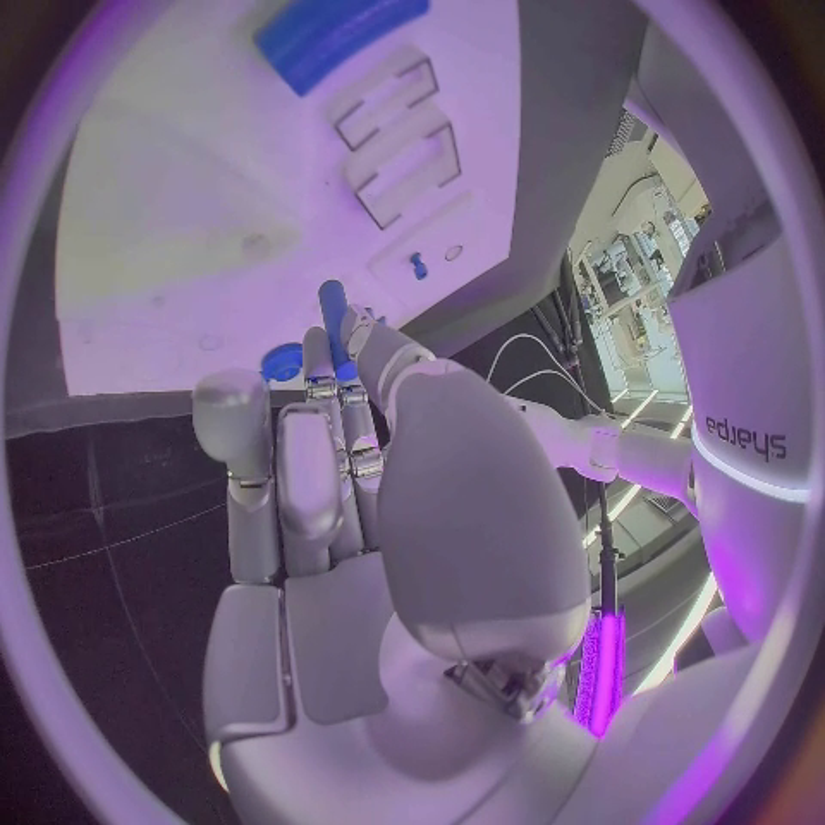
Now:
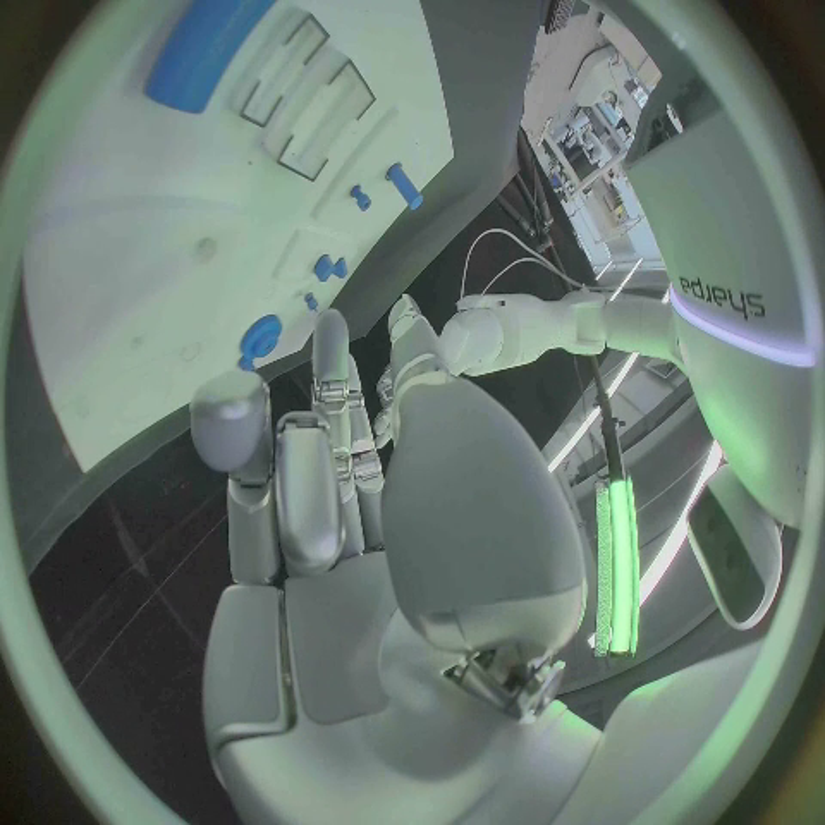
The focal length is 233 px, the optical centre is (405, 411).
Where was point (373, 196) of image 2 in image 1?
[430, 269]
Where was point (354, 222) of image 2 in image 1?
[405, 288]
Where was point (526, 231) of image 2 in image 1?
[556, 345]
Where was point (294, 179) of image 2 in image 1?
[365, 220]
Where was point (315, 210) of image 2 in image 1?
[373, 260]
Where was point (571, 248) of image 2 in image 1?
[593, 370]
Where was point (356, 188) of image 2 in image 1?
[417, 255]
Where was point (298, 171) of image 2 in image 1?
[371, 213]
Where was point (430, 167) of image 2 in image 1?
[485, 260]
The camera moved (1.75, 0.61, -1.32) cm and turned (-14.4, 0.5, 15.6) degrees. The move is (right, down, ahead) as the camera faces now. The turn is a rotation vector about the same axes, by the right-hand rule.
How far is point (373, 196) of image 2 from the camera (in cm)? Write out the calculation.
Same point in image 1: (430, 269)
Lens distortion: too large to triangulate
Depth ≈ 22.0 cm
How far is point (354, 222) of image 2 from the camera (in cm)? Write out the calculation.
Same point in image 1: (405, 288)
Lens distortion: too large to triangulate
Depth ≈ 23.8 cm
